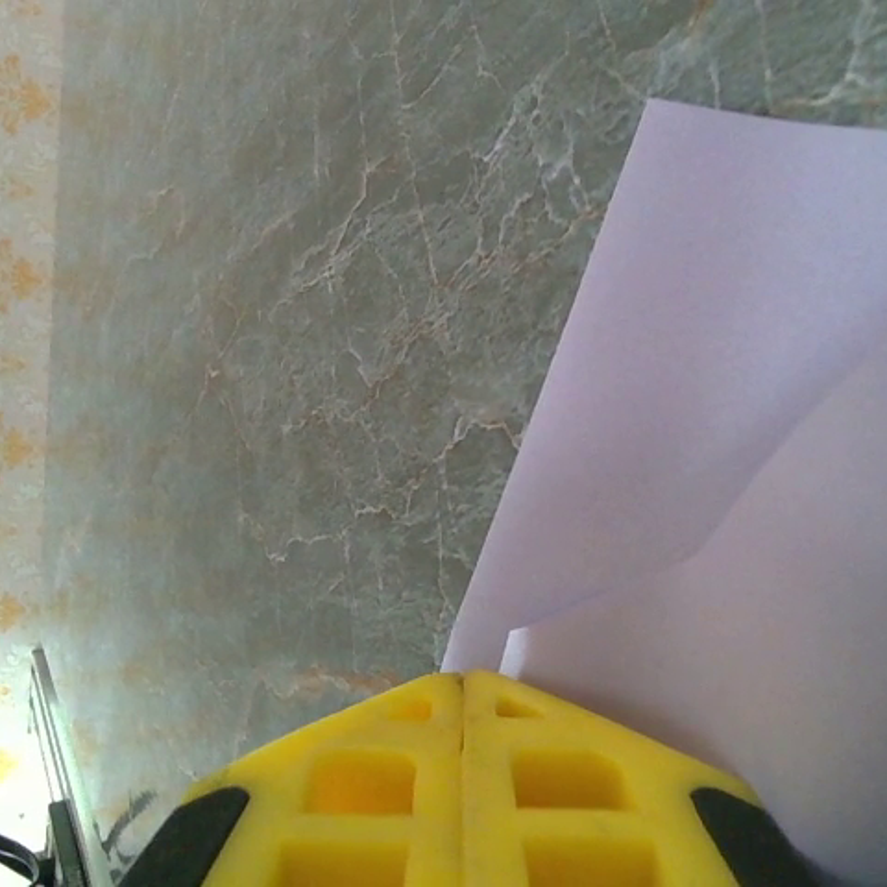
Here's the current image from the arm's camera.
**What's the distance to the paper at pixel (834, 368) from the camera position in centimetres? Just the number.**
6.6

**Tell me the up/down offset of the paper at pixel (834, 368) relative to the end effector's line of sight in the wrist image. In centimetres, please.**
up: 4.9

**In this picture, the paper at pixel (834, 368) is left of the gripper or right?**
right

